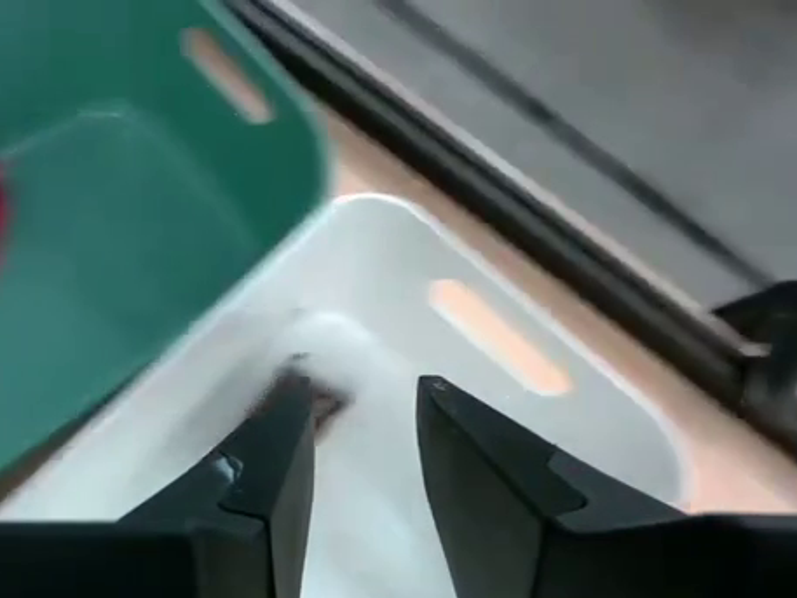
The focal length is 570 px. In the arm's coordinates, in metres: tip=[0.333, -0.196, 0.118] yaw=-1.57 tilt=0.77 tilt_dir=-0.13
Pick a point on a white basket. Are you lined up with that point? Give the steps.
White basket: at (470, 349)
Where the gripper would land if it went straight down: (312, 484)
Error right in the picture ≈ 0.053 m
Error up in the picture ≈ 0.044 m
Picture right, in the arm's axes = (cos(yaw), sin(yaw)) = (cos(-1.57), sin(-1.57)) = (0.001, -1.000)
Picture up, in the arm's axes = (-sin(yaw), cos(yaw)) = (1.000, 0.001)
Move = error right × picture right + error up × picture up = 0.053 × (0.001, -1.000) + 0.044 × (1.000, 0.001) = (0.044, -0.053) m
Goal = tip + move = (0.333, -0.196) + (0.044, -0.053) = (0.377, -0.249) m
Distance to move = √(0.044² + (-0.053)²) = 0.069 m
Lined up (within 0.02 m)? 0.069 ≥ 0.02, so no
